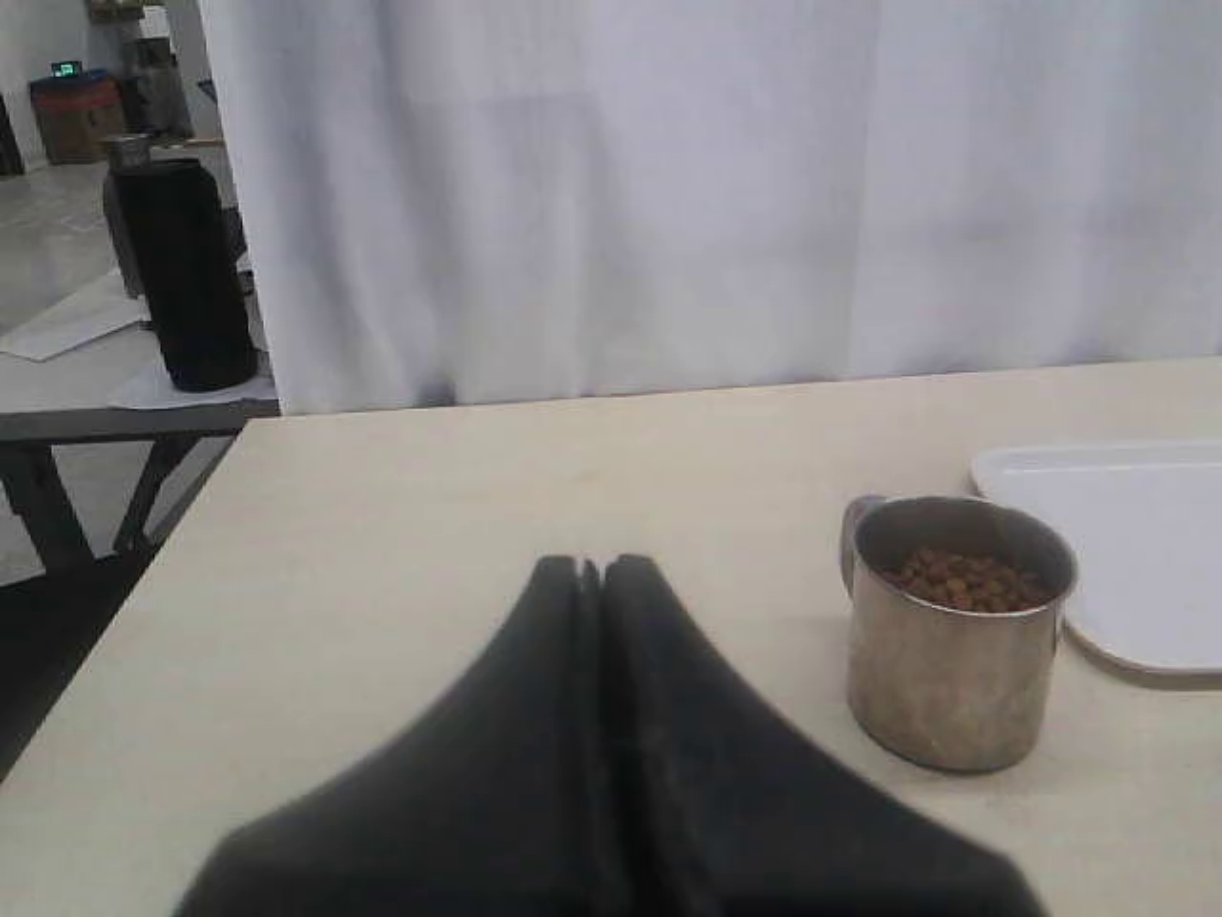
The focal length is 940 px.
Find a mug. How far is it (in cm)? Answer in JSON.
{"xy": [955, 652], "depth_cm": 33.8}
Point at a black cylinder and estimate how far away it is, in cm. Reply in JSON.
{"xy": [182, 276], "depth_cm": 74.4}
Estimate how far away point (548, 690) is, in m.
0.081
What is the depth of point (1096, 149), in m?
0.632
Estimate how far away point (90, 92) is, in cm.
461.9
